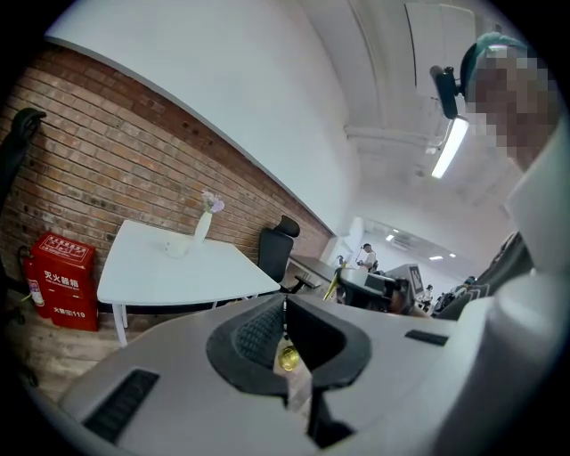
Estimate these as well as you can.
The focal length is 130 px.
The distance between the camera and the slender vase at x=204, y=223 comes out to 0.796 metres.
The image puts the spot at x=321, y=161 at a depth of 1.533 metres.
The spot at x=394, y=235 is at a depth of 3.695 metres.
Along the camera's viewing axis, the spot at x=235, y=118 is 0.656 metres out.
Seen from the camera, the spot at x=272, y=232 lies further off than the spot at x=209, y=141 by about 0.644 metres.
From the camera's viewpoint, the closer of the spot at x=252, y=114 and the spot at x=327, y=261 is the spot at x=252, y=114.
